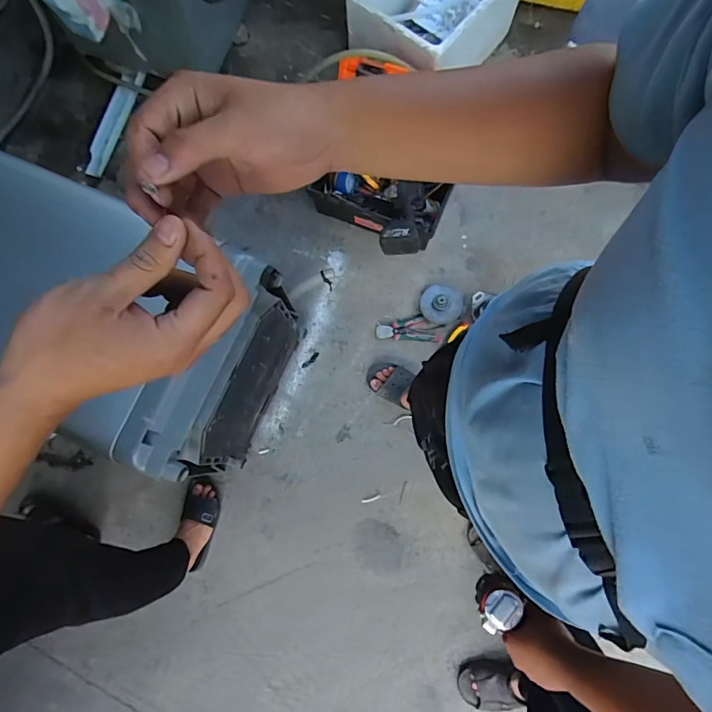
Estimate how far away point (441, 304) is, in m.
1.497
